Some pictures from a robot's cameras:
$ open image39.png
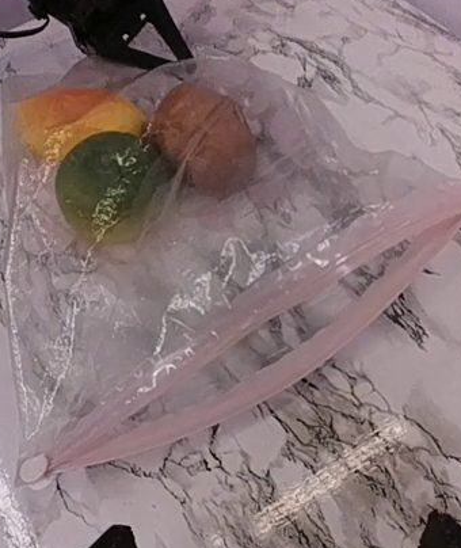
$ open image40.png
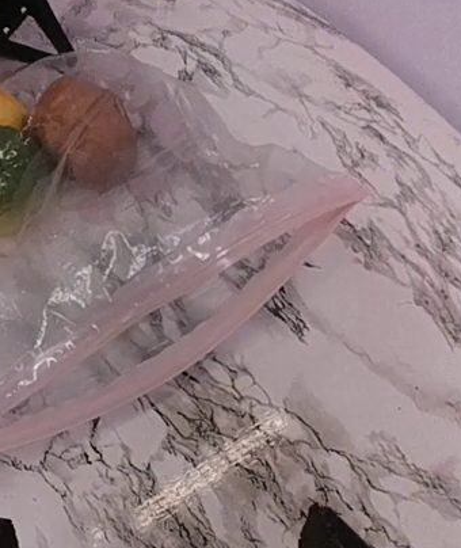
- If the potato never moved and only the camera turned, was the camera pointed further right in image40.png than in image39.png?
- Yes.
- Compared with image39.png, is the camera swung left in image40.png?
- No.
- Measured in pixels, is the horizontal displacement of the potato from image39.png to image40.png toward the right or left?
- Left.
